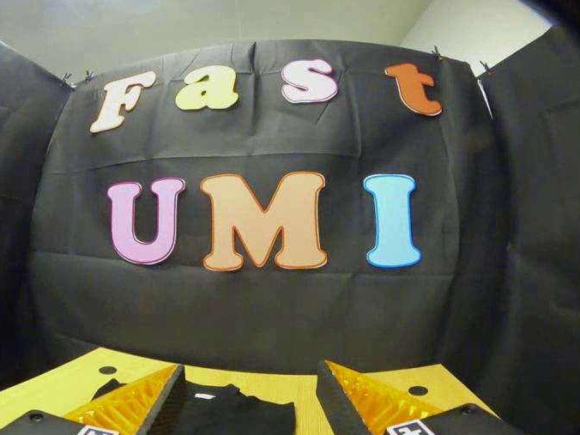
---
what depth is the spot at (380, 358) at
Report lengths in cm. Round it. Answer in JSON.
{"value_cm": 70}
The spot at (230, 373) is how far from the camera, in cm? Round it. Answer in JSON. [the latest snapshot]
{"value_cm": 69}
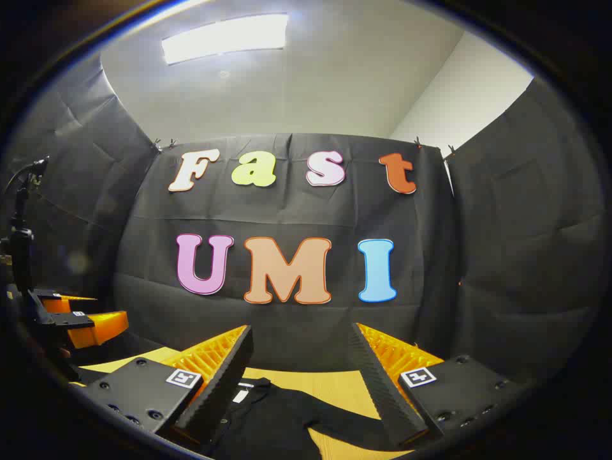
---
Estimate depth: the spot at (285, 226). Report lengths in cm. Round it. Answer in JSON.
{"value_cm": 90}
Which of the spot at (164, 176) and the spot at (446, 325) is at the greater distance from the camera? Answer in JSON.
{"value": "spot at (164, 176)"}
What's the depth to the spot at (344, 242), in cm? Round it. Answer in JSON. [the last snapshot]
{"value_cm": 86}
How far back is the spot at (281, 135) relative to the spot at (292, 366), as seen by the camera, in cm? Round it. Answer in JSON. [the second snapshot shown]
{"value_cm": 48}
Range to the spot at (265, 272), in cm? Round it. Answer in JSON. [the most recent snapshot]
{"value_cm": 82}
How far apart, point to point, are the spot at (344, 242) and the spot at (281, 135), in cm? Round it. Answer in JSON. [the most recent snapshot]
{"value_cm": 82}
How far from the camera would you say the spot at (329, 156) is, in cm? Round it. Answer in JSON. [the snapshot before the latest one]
{"value_cm": 84}
